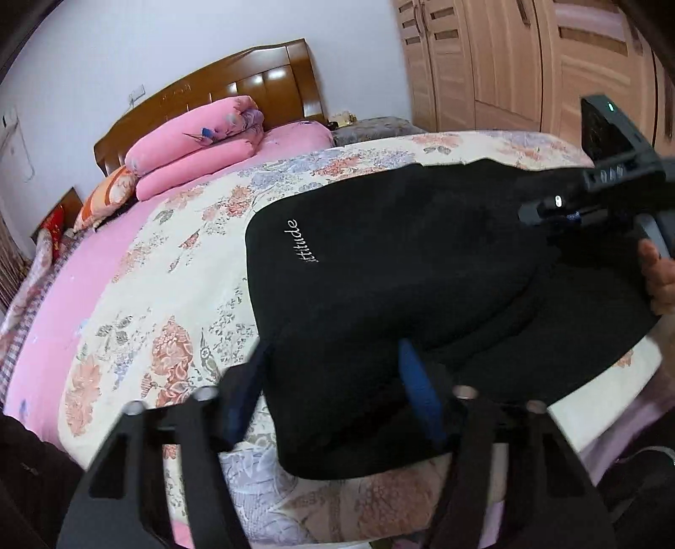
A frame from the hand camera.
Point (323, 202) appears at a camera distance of 21cm.
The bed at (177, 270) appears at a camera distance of 30cm.
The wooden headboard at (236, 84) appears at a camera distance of 116cm.
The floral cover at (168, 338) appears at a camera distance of 21cm.
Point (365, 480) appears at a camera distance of 11cm.
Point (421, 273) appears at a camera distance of 14cm.
